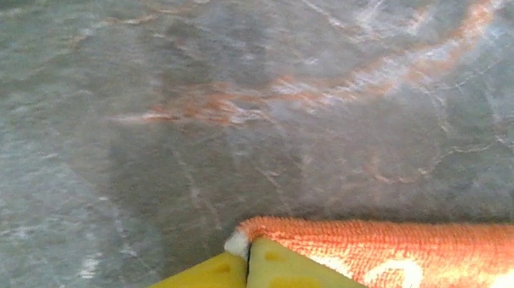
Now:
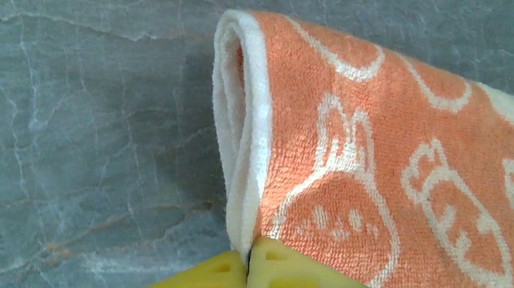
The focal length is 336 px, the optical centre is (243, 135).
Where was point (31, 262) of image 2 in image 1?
out of view
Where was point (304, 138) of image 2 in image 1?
out of view
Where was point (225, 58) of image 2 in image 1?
moved
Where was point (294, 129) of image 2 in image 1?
out of view
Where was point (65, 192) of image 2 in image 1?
out of view
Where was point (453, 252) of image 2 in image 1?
out of view
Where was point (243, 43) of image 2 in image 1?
moved
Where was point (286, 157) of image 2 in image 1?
out of view
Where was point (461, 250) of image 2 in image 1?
out of view
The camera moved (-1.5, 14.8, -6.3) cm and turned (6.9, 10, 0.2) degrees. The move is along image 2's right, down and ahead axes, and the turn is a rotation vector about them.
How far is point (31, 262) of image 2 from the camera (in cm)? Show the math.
Same point in image 1: out of view, so can't triangulate
Estimated depth ≈ 14.3 cm
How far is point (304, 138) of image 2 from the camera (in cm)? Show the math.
Same point in image 1: out of view, so can't triangulate
Estimated depth ≈ 9.4 cm
